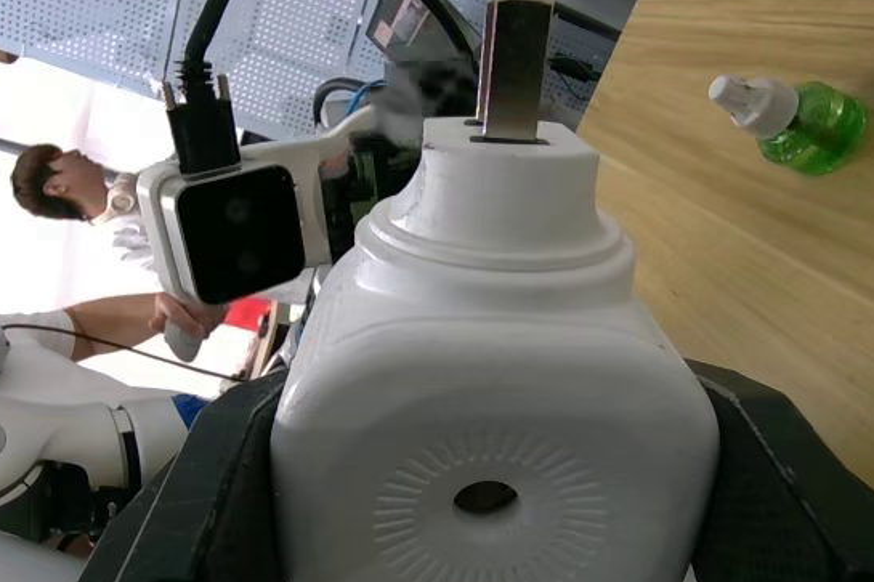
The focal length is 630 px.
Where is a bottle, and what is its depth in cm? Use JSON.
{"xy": [809, 125], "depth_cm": 33.9}
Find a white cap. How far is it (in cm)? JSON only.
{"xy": [762, 105], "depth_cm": 33.5}
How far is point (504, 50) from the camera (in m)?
0.077
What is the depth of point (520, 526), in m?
0.081
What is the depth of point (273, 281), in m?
0.210
